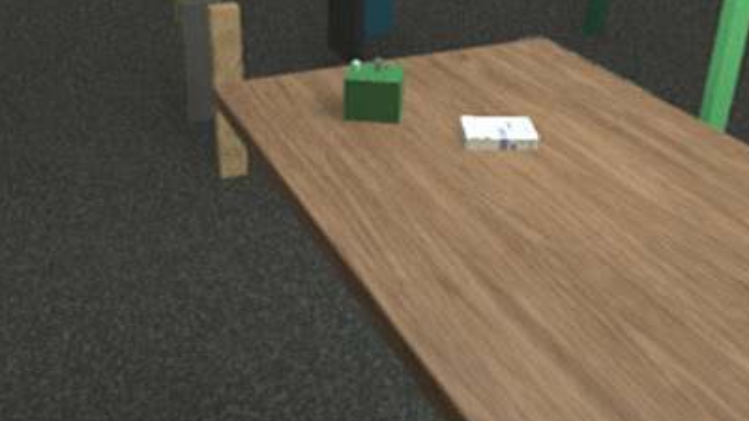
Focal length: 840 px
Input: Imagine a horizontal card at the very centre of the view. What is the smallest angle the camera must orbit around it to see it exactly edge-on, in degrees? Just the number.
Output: 30
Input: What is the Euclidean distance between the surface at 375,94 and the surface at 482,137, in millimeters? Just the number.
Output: 146
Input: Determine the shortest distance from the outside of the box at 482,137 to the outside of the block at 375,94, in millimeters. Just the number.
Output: 77
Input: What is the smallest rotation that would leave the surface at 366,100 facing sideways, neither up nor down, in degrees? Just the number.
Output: 0
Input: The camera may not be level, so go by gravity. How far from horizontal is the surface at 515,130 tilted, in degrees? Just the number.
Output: 2
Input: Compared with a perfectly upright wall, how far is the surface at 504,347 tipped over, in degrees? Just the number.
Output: 90
